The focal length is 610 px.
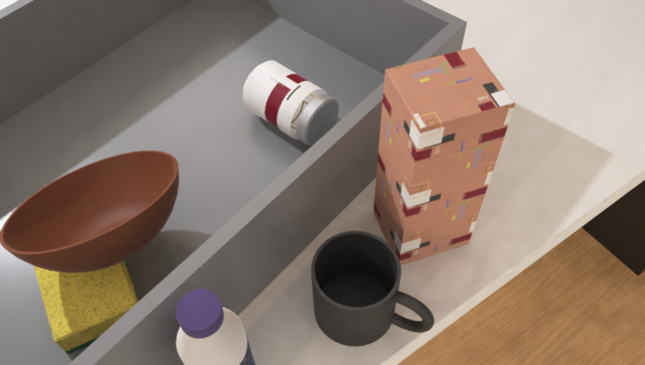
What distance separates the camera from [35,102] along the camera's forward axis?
0.736m

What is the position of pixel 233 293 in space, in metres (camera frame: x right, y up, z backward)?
(-0.079, -0.098, -0.534)

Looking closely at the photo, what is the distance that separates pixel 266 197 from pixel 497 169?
0.290 m

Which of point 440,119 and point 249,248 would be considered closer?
point 440,119

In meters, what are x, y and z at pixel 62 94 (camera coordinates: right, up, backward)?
(-0.318, 0.108, -0.742)

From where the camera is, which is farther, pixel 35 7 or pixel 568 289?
pixel 568 289

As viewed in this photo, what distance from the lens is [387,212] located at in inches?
22.74

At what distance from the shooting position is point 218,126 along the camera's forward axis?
0.706 m

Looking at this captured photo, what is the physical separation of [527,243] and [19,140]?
57.3cm

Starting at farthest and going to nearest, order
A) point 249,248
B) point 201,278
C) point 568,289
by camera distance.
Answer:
point 568,289
point 249,248
point 201,278

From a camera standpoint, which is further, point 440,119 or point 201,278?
point 201,278

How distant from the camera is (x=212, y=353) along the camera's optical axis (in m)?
0.416

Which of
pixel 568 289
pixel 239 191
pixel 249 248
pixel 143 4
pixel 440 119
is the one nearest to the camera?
pixel 440 119

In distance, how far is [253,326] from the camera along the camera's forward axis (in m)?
0.560

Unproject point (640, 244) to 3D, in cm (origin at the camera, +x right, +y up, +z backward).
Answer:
(64.7, -12.6, -123.3)

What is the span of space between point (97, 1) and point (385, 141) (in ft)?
1.399

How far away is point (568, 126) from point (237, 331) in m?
0.467

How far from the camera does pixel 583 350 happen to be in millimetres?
1190

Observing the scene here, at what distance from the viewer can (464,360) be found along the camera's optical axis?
118.3cm

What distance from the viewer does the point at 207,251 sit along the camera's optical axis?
1.544 ft

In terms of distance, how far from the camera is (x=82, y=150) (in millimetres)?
688

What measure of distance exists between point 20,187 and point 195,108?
21.0 cm

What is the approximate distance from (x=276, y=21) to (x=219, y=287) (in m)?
0.436
